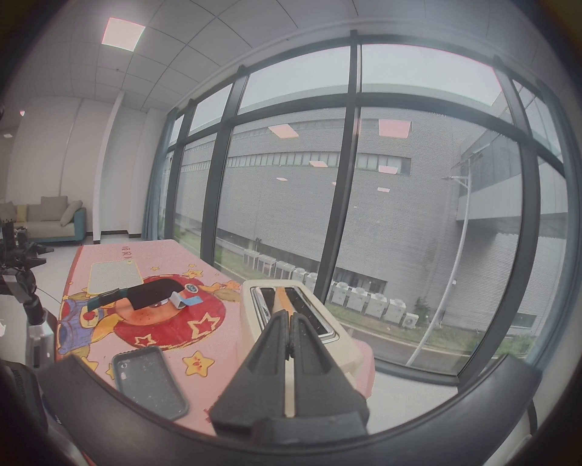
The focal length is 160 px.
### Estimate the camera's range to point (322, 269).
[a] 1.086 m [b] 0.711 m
[a] 1.086 m

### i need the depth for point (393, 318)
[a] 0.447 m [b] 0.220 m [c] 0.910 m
[c] 0.910 m

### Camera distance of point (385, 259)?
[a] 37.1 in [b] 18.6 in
[a] 37.1 in

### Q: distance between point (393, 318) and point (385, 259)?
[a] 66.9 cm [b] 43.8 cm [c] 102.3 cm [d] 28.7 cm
[b] 43.8 cm

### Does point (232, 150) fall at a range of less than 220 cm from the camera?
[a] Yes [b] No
[a] Yes

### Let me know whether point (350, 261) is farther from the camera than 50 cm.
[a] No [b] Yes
[b] Yes

